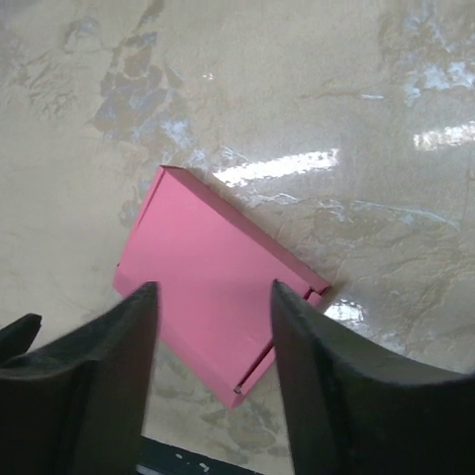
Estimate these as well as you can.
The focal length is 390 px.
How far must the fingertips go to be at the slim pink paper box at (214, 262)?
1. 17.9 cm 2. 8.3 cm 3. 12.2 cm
2
